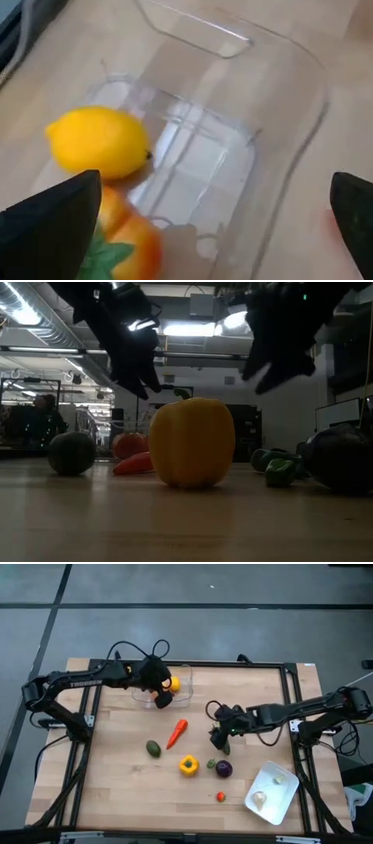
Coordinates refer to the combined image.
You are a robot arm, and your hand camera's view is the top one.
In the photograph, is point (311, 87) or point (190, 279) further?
point (311, 87)

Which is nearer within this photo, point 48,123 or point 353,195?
point 353,195

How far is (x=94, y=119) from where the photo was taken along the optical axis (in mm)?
220

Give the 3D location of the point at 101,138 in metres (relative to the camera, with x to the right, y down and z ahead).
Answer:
(-0.055, -0.001, 0.215)

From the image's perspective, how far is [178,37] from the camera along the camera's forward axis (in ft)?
0.975

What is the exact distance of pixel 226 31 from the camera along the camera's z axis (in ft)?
0.984

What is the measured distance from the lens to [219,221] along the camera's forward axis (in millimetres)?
251

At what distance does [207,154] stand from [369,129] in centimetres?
13.7

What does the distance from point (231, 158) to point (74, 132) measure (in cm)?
12.1

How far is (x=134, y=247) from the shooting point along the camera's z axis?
0.183m

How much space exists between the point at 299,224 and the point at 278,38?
163mm

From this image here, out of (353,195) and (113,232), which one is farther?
(113,232)

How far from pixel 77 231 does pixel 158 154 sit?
176 mm

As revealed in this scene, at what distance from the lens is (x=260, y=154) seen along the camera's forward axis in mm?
266

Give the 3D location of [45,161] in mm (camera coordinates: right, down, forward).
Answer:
(-111, 17, 262)

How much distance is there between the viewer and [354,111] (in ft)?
0.911

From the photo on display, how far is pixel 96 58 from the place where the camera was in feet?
0.952
